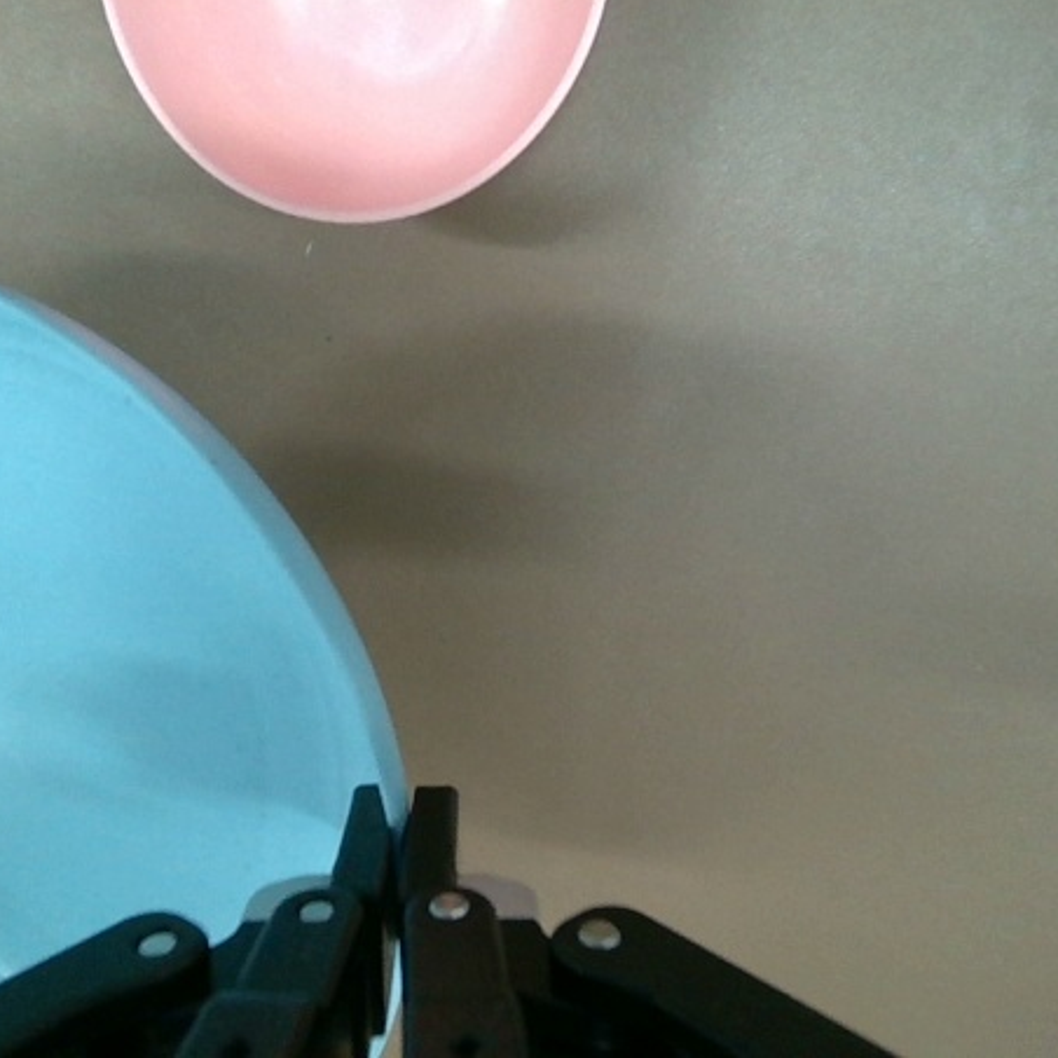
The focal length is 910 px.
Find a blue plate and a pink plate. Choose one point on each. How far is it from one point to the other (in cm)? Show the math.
Blue plate: pixel (47, 689), depth ≈ 19.5 cm
Pink plate: pixel (349, 76), depth ≈ 27.9 cm
Difference in the image plane ≈ 18.1 cm
Depth difference = 27.9 - 19.5 = 8.4 cm
Total distance = sqrt(difference in the image plane^2 + depth difference^2) = sqrt(18.1^2 + 8.4^2) = 20.0 cm
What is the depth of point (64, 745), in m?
0.200
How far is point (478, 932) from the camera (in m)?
0.111
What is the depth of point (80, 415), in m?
0.159
